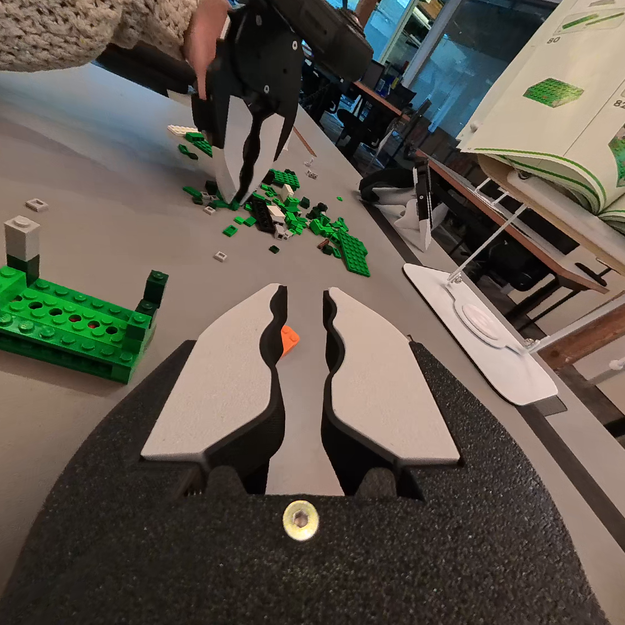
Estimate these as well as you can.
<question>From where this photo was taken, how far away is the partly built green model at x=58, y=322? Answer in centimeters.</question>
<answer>approximately 13.1 cm</answer>
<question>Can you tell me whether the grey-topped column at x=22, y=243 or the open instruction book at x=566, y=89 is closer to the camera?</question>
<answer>the grey-topped column</answer>
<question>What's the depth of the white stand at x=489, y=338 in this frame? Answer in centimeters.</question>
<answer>approximately 39.8 cm</answer>
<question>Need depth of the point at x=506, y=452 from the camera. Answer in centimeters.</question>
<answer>approximately 6.5 cm</answer>
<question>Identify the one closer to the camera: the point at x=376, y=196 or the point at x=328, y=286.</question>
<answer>the point at x=328, y=286</answer>
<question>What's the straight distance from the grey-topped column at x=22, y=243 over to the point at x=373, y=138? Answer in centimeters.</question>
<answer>approximately 398.8 cm</answer>
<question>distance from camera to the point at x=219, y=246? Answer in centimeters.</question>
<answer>approximately 25.7 cm</answer>
